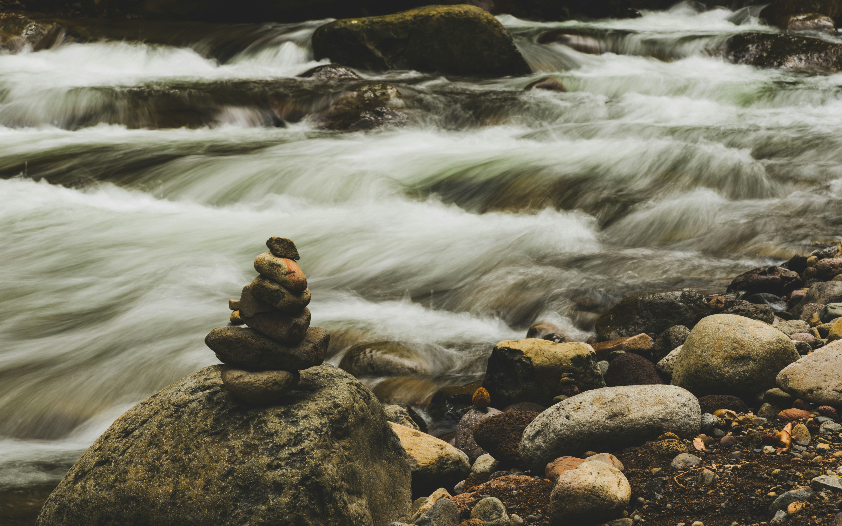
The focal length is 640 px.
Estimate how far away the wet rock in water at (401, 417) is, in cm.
434.8
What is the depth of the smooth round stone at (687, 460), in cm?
298.8
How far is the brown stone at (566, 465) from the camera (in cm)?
327.5
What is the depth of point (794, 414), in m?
3.254
